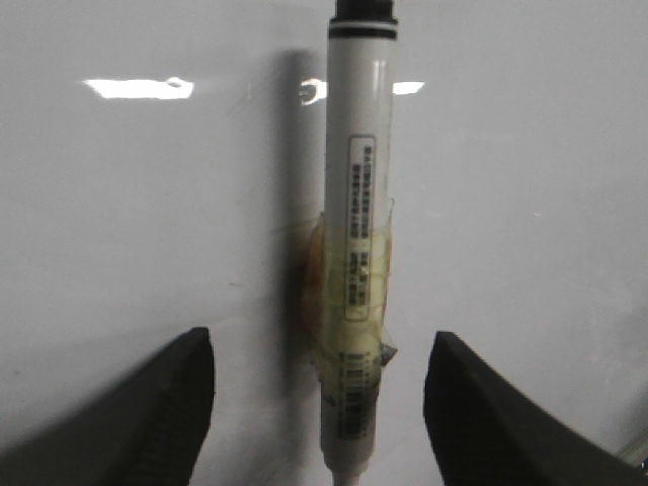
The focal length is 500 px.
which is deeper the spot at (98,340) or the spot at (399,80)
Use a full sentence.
Given the spot at (98,340) and the spot at (399,80), the farther one from the lens is the spot at (399,80).
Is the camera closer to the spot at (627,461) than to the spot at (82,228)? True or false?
false
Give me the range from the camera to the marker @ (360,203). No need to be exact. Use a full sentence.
The marker @ (360,203) sits 10 centimetres from the camera.
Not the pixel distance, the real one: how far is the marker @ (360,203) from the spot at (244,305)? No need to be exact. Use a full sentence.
The distance separating the marker @ (360,203) and the spot at (244,305) is roughly 4 centimetres.
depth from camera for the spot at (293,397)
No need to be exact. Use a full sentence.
From the viewpoint of this photo, the spot at (293,397) is 13 centimetres away.
